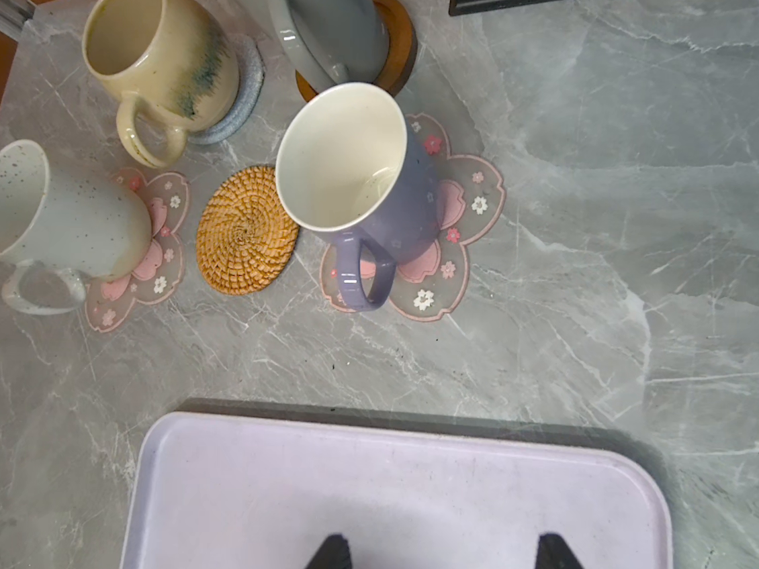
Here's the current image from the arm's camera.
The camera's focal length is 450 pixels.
**Question:** Project the centers of the rounded beige mug and the brown ringed disc onto the image's horizontal axis. Which end of the resulting interval, left or right, comes from the brown ringed disc?
**Answer:** Right

**Question:** If the camera had to face away from the rounded beige mug, which way would it rotate, right or left?
**Answer:** Right

**Question:** To set a sponge in the same half of the image as the part of the grey spiral coaster @ (x=246, y=91), should the robot put it in the left or right half?
**Answer:** Left

